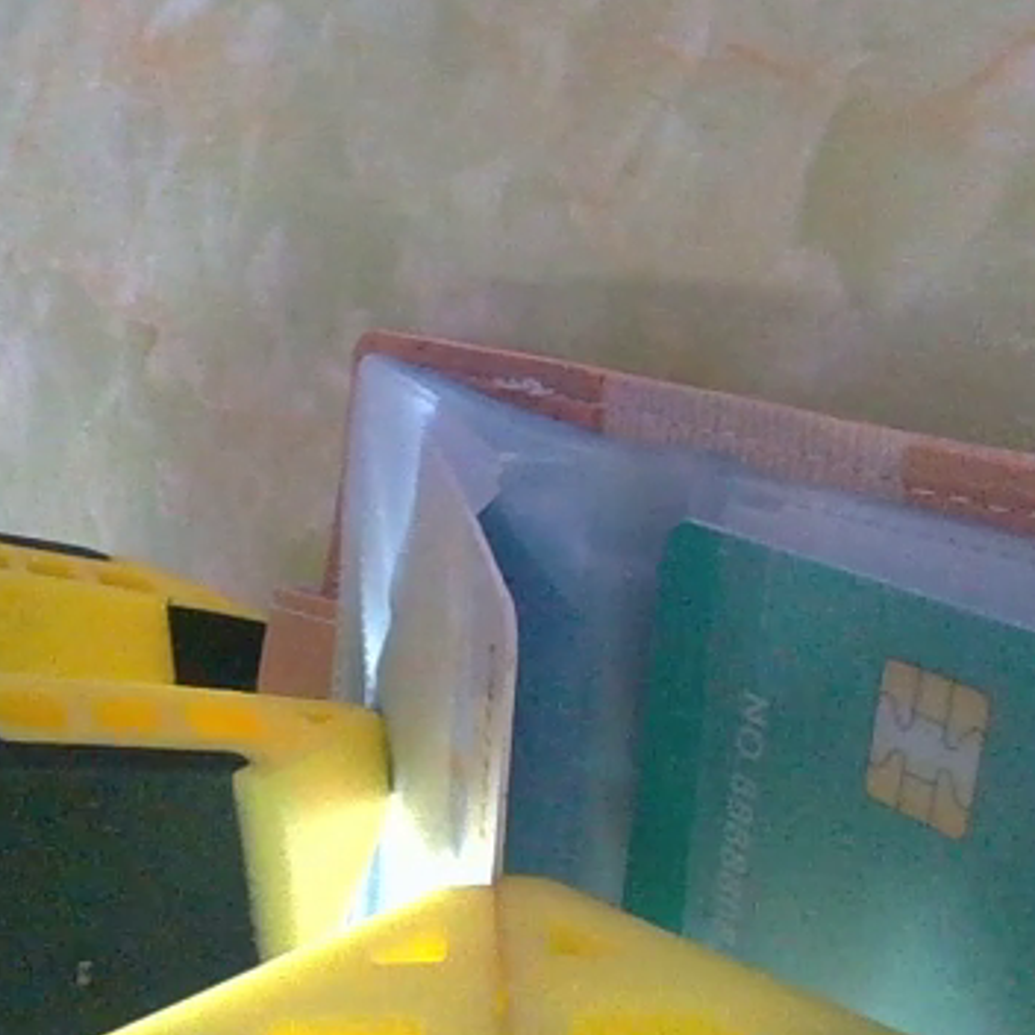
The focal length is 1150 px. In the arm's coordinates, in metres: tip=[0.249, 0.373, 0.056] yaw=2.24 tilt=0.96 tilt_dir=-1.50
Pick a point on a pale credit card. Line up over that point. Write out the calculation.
Pale credit card: pixel (463, 651)
Going straight down, the gripper lands at: (711, 874)
Offset right in the image ≈ -0.024 m
Offset up in the image ≈ 0.021 m
Image right, in the arm's axes = (cos(yaw), sin(yaw)) = (cos(2.24), sin(2.24)) = (-0.620, 0.784)
Image up, in the arm's axes = (-sin(yaw), cos(yaw)) = (-0.784, -0.620)
Move = offset right × image right + offset up × image up = -0.024 × (-0.620, 0.784) + 0.021 × (-0.784, -0.620) = (-0.002, -0.032) m
New position = tip + move = (0.249, 0.373) + (-0.002, -0.032) = (0.247, 0.341) m
Length of the move = √((-0.002)² + (-0.032)²) = 0.032 m
Lined up to begin with (within 0.02 m)? 0.032 ≥ 0.02, so no
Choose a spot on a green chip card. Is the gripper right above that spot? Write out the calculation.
Green chip card: pixel (998, 815)
Going straight down, the gripper lands at: (711, 874)
Offset right in the image ≈ 0.029 m
Offset up in the image ≈ 0.010 m
Image right, in the arm's axes = (cos(yaw), sin(yaw)) = (cos(2.24), sin(2.24)) = (-0.620, 0.784)
Image up, in the arm's axes = (-sin(yaw), cos(yaw)) = (-0.784, -0.620)
Move = offset right × image right + offset up × image up = 0.029 × (-0.620, 0.784) + 0.010 × (-0.784, -0.620) = (-0.026, 0.017) m
New position = tip + move = (0.249, 0.373) + (-0.026, 0.017) = (0.223, 0.390) m
Length of the move = √((-0.026)² + 0.017²) = 0.031 m
Lined up (within 0.02 m)? 0.031 ≥ 0.02, so no
